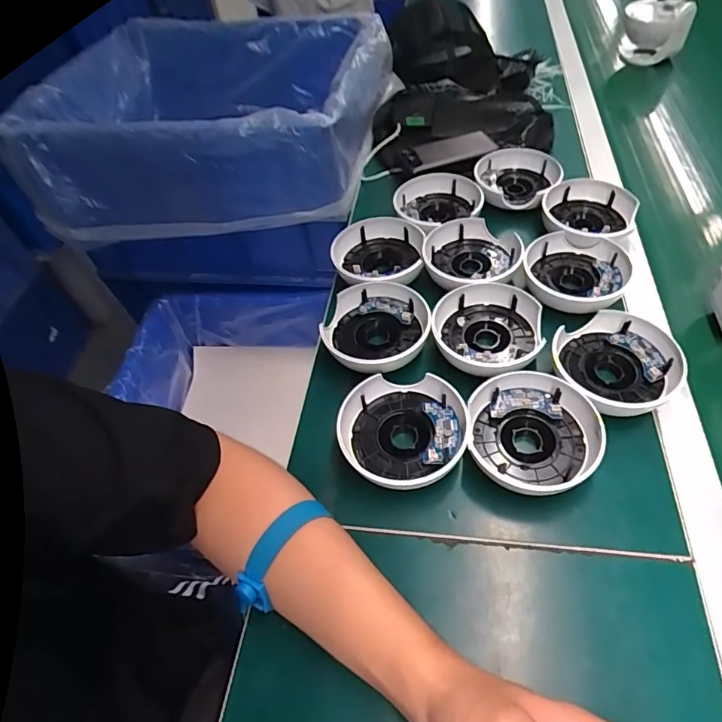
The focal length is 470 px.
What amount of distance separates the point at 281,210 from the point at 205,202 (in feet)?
0.367

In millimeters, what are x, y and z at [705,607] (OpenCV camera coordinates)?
(258, 185, 336)

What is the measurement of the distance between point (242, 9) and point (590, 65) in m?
0.800

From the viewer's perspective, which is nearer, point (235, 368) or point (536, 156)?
point (536, 156)

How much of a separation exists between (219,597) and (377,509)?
284 mm

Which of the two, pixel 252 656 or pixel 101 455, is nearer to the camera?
pixel 101 455

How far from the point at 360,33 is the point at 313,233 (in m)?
0.374

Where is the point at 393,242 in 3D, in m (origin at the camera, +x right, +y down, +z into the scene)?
(0.043, -0.156, 0.617)

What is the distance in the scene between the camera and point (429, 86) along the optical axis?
3.041 ft

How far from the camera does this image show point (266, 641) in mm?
357

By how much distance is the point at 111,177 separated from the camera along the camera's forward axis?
27.44 inches

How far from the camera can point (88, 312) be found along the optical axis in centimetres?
150.9

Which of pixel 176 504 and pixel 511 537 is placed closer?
pixel 176 504

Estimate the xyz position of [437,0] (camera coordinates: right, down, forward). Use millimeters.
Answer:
(143, -672, 885)

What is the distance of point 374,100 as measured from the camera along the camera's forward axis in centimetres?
75.4

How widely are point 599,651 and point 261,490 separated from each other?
280 millimetres

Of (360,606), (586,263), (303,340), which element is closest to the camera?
(360,606)

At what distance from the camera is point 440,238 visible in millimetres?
598

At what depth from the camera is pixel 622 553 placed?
371 mm

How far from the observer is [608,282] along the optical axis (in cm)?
51.8

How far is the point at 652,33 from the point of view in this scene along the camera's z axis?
88.4cm

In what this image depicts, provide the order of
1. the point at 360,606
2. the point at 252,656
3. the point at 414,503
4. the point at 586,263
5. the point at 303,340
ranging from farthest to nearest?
1. the point at 303,340
2. the point at 586,263
3. the point at 414,503
4. the point at 252,656
5. the point at 360,606

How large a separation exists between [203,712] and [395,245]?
21.05 inches
